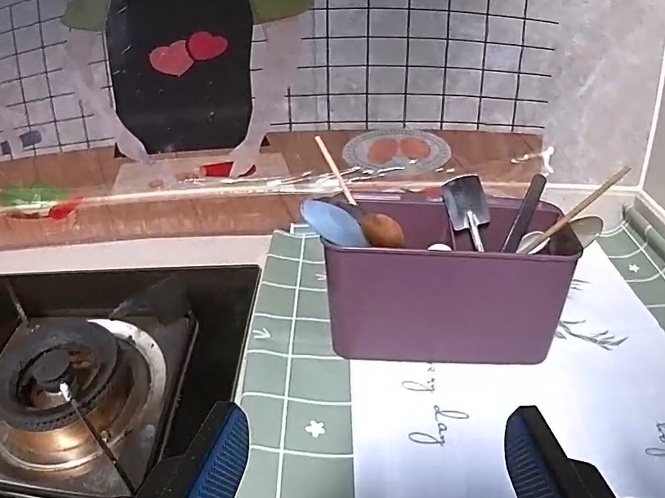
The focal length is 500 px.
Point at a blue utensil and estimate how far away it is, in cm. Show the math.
Position in the image: (338, 226)
Opposite edges: (301, 208), (367, 241)
Size in pixels = sqrt((367 - 301)^2 + (241 - 208)^2) = 74 px
Physical size ≈ 5.4 cm
Depth = focal length * physical size / size in pixels = 500 * 5.4 / 74 = 36.5 cm
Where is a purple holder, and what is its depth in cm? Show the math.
Position in the image: (415, 304)
Opposite edges: (326, 274), (571, 283)
Size in pixels = sqrt((571 - 326)^2 + (283 - 274)^2) = 245 px
Physical size ≈ 18.0 cm
Depth = focal length * physical size / size in pixels = 500 * 18.0 / 245 = 36.7 cm
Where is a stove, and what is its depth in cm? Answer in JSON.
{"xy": [11, 403], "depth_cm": 29.9}
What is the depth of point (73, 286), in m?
0.478
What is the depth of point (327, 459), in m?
0.323
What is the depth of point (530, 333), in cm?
38.0
